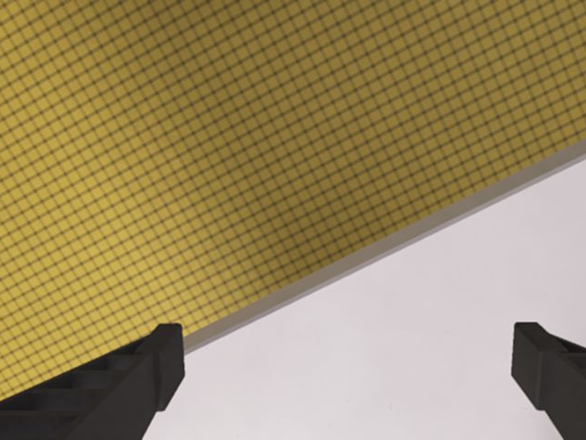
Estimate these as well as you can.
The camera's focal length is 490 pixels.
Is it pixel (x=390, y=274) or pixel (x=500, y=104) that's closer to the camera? pixel (x=390, y=274)
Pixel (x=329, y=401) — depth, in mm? 253
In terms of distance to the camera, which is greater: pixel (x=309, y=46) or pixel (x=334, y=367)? pixel (x=309, y=46)
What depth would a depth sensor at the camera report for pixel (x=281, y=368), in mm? 252
